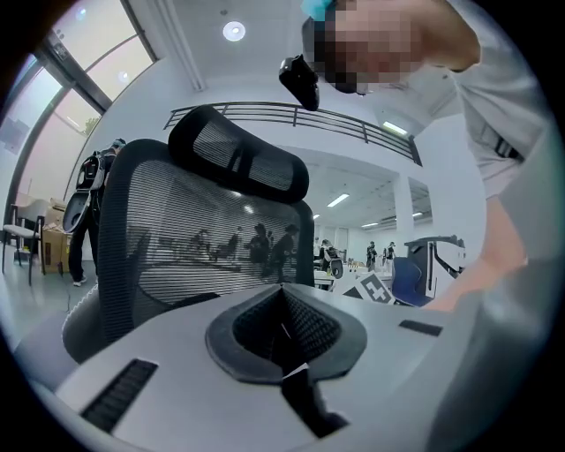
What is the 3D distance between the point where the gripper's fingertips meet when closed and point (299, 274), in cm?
23.8

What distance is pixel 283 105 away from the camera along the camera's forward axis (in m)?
2.004

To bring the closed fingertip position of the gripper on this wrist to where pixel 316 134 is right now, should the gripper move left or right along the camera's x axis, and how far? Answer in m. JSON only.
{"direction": "right", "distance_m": 0.505}

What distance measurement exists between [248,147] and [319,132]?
6.641ft

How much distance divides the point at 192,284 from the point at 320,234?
475.2 cm

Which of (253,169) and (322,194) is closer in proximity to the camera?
(253,169)

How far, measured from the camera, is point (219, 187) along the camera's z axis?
0.837 feet

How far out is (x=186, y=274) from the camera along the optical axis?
0.189 meters

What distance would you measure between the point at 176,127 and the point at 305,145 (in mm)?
1946

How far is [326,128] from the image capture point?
1980 mm

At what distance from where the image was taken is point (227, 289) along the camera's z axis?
0.765 feet

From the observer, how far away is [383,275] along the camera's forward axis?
1500 mm

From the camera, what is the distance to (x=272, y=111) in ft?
6.602

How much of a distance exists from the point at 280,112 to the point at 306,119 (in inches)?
19.85

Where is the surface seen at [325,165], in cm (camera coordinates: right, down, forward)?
(75.6, -104.8, 218.4)

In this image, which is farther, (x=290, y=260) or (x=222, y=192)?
(x=290, y=260)

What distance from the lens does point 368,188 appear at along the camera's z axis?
2742mm

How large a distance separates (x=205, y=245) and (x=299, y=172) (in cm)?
28.5

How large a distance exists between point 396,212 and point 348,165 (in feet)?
3.733

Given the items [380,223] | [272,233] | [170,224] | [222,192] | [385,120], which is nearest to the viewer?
[170,224]

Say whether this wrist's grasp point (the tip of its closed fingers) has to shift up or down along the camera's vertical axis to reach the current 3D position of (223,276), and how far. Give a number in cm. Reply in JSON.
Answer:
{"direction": "down", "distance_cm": 4.7}

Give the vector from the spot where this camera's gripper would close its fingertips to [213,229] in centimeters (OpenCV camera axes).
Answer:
(-13.9, -4.5, 12.5)

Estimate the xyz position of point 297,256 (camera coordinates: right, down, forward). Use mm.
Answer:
(40, 84, 340)

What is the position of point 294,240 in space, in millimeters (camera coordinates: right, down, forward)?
(31, 42, 344)

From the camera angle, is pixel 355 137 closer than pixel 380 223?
Yes

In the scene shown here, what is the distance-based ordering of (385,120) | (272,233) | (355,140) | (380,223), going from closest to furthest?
(272,233) → (355,140) → (385,120) → (380,223)

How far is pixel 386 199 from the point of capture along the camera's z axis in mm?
3053
